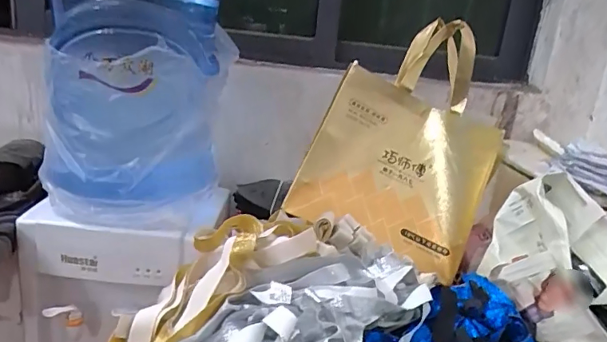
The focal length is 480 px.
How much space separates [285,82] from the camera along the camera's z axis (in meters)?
1.055

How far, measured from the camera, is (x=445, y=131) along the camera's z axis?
90.5cm

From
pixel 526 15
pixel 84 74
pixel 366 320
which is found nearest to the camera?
pixel 366 320

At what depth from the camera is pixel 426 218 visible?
858 millimetres

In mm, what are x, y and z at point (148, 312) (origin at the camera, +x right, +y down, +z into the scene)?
(-177, 162, 549)

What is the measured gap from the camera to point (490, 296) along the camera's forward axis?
2.191 ft

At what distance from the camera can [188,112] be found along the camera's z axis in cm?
73.1

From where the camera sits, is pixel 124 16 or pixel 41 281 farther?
pixel 41 281

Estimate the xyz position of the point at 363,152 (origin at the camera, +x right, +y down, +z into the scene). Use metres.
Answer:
(0.110, -0.034, 0.877)

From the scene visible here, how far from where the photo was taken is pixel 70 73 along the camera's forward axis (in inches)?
25.35

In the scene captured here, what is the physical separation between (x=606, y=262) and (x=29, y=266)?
854 millimetres

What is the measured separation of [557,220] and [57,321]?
74.8cm

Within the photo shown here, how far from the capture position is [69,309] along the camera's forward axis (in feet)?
2.401

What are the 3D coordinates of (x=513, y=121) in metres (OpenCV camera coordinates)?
(0.486, -0.114, 1.112)

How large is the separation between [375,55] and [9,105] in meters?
0.835

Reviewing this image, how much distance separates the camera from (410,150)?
0.900m

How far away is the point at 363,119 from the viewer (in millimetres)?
885

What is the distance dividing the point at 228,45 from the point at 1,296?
0.795 m

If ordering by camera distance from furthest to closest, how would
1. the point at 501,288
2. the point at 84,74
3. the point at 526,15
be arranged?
the point at 526,15 → the point at 501,288 → the point at 84,74

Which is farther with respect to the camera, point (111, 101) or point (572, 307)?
point (572, 307)

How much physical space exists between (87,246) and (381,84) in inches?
22.32

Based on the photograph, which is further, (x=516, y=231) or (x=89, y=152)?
(x=516, y=231)

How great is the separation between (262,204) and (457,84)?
0.429 metres
